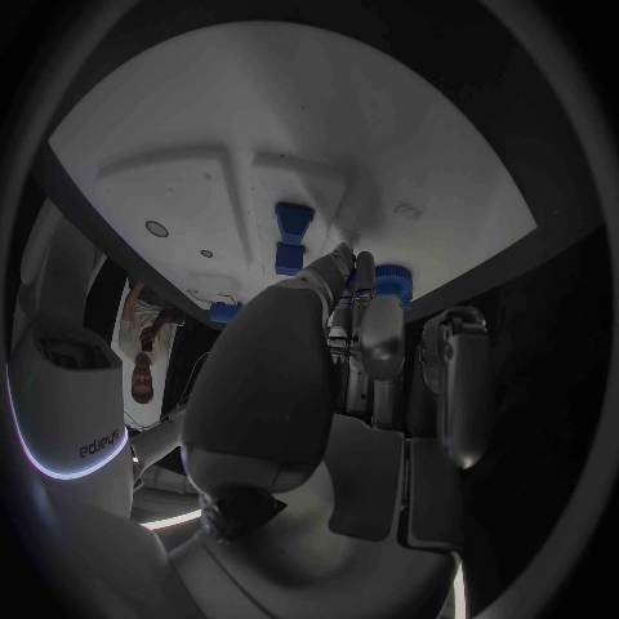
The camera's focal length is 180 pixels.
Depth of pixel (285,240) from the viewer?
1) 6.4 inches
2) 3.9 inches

2

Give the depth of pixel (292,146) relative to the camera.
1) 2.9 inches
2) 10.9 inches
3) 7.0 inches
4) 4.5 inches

1

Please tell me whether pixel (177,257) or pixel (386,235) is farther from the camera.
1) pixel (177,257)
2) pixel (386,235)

1

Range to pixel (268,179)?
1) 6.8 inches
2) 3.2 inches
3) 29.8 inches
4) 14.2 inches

2

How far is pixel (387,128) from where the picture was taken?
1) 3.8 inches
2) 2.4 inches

2

